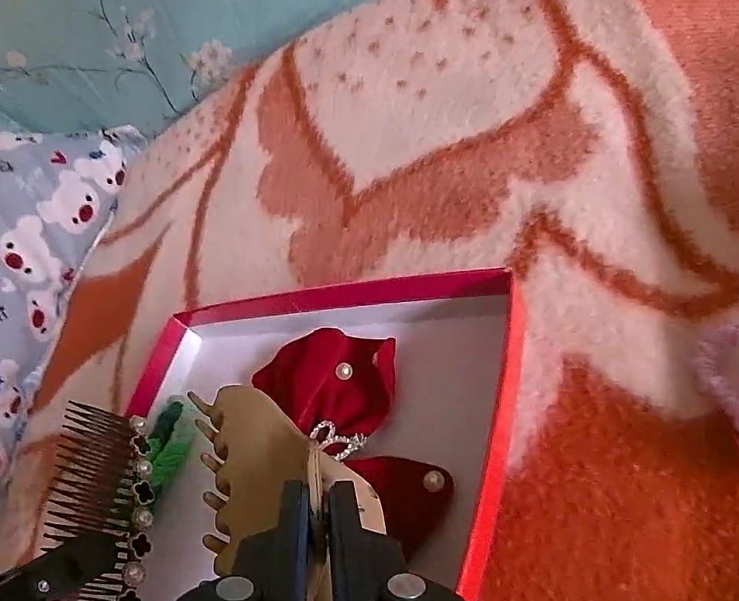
**Question:** Please report the distance between the lens and point <137, 105>. I need it in mm. No need to be exact.
**Answer:** Looks like 446 mm.

**Question:** Quick one: depth of point <706, 380>, in mm? No need to be exact.
**Answer:** 149 mm.

**Question:** How far from the camera would you say point <581, 160> is, in mm? No need to be exact.
**Answer:** Estimated at 226 mm.

**Question:** If I'm looking through this camera, how far away is point <601, 157>, in mm? No need to be exact.
**Answer:** Roughly 223 mm from the viewpoint.

**Question:** How long would a straight line from point <706, 380> to point <50, 353> be, in mm? No need to be exact.
**Answer:** I'd say 529 mm.

**Question:** which is nearer, point <50, 353> or point <385, 317>
**Answer:** Should be point <385, 317>.

